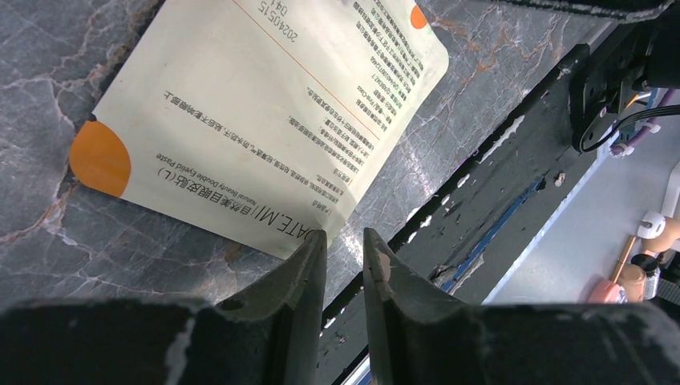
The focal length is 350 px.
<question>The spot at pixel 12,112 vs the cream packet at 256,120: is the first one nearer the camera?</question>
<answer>Yes</answer>
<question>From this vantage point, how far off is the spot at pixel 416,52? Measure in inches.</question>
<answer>The spot at pixel 416,52 sits 5.8 inches from the camera.</answer>
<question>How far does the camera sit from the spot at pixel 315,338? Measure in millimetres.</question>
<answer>The spot at pixel 315,338 appears at a camera distance of 121 millimetres.</answer>
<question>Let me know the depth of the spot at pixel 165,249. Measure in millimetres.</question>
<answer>From the lens, the spot at pixel 165,249 is about 115 millimetres away.</answer>
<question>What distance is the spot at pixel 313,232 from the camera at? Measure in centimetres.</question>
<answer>Along the camera's viewing axis, the spot at pixel 313,232 is 14.4 centimetres out.</answer>
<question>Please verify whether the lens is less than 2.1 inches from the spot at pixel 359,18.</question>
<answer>No</answer>
